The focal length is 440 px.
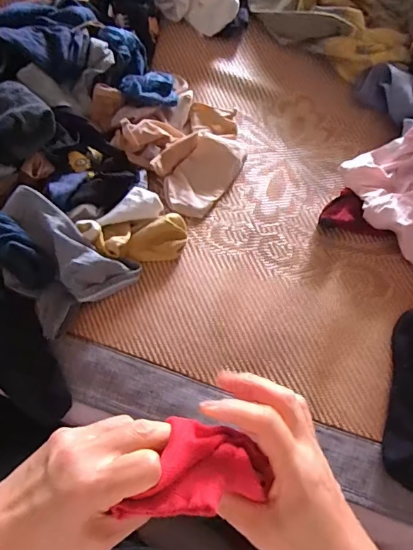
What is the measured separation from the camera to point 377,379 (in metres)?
0.51

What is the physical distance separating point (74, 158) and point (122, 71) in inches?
5.79

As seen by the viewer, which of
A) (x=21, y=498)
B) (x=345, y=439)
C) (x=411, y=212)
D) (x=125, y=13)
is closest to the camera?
(x=21, y=498)

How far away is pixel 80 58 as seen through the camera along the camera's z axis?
54.5cm

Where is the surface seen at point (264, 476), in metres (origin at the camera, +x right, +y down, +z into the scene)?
(0.040, 0.138, 0.295)

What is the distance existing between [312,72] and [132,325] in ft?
1.55

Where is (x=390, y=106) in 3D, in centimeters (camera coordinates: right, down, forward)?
(24.9, -22.7, 61.3)

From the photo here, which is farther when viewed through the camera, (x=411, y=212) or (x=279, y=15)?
(x=279, y=15)

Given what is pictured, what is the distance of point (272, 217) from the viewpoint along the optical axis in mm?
582

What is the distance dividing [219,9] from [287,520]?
0.69 m

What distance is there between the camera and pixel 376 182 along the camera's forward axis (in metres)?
0.57

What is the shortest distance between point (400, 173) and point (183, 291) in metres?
0.32

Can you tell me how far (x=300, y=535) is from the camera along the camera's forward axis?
0.889 feet

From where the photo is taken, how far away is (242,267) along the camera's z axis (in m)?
0.56

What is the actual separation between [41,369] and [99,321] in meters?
0.09

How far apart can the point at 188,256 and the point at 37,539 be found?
35.2 cm

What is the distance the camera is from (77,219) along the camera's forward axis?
0.52 metres

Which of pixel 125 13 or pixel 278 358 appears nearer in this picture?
pixel 278 358

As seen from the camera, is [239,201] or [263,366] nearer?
[263,366]

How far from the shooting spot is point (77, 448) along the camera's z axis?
0.894 feet

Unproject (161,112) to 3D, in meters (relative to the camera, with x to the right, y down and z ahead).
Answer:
(-0.062, -0.220, 0.611)

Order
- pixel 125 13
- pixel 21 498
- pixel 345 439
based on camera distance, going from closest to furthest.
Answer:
1. pixel 21 498
2. pixel 345 439
3. pixel 125 13

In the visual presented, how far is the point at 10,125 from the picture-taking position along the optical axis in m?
0.51
